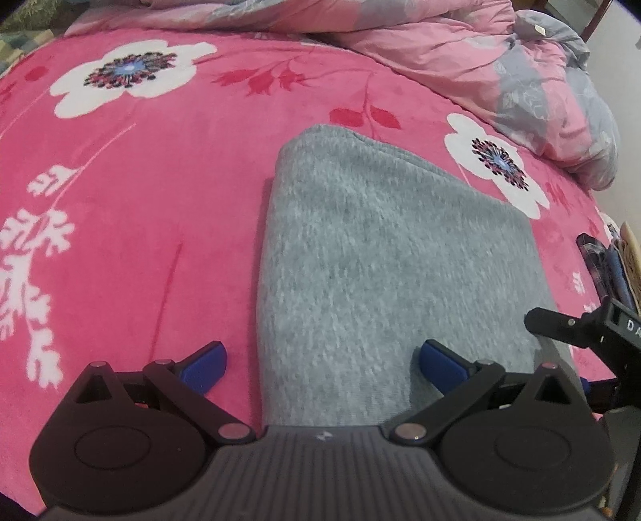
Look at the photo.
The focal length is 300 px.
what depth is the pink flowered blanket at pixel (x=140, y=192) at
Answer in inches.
7 in
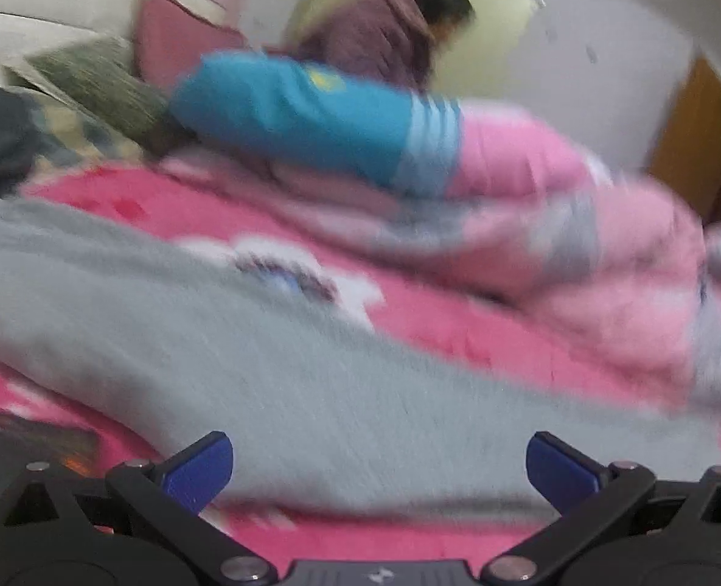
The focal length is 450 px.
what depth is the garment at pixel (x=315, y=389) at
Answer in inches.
12 in
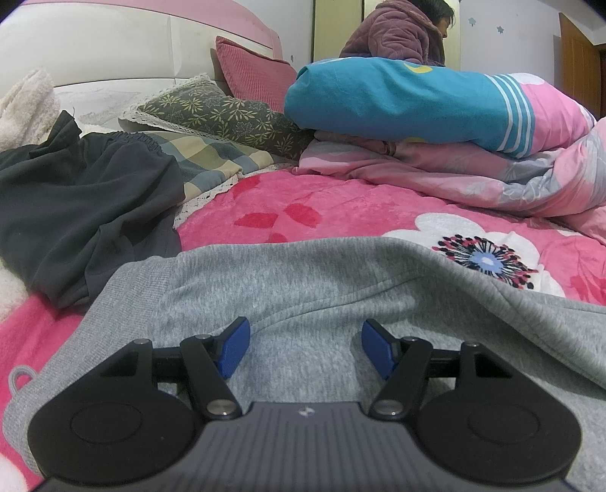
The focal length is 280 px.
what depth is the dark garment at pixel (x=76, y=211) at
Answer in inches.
8 in
